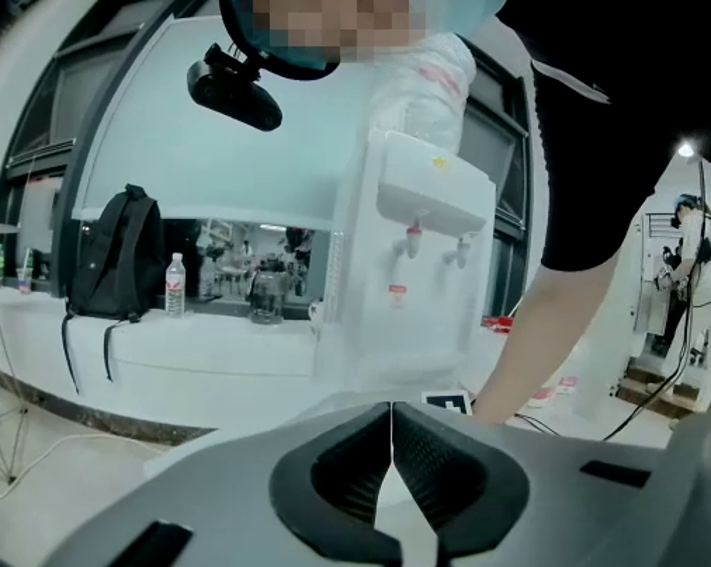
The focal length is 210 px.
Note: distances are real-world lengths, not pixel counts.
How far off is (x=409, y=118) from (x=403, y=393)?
62.6cm

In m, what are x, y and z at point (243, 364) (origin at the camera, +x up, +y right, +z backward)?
(-0.245, -0.355, -0.611)

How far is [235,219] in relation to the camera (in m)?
0.922

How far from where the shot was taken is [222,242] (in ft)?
3.310

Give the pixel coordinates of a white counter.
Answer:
(149,344)

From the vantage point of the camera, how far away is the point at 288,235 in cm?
105.3

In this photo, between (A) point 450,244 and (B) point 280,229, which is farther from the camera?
(B) point 280,229

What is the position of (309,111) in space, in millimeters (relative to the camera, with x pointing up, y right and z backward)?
(894, -263, -954)

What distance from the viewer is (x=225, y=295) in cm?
104.3

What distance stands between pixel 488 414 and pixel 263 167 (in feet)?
3.935

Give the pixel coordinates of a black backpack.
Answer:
[106, 261]

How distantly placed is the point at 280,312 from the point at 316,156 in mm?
772

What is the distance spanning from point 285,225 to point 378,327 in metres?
0.785

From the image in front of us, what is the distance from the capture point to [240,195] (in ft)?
3.026

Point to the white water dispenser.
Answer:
[409, 267]

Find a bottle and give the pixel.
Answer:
(173,282)

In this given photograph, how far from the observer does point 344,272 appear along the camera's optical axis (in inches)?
15.05

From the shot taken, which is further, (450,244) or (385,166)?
(450,244)

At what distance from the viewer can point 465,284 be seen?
0.438 meters

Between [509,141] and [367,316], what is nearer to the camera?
[367,316]

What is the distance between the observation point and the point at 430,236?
0.420 m
